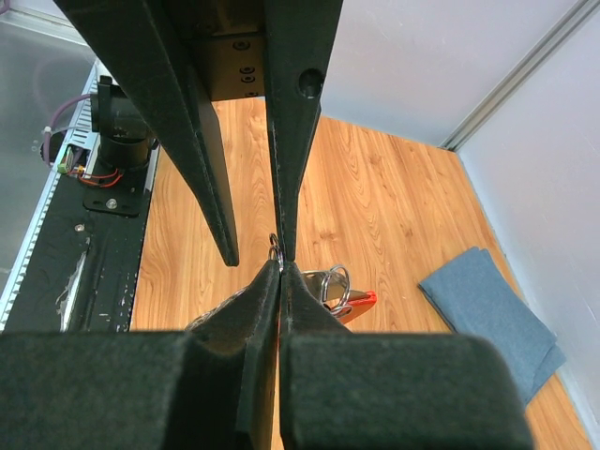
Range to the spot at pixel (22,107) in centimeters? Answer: 53.2 cm
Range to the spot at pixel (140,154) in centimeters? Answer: 51.0 cm
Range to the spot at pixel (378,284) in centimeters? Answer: 59.9 cm
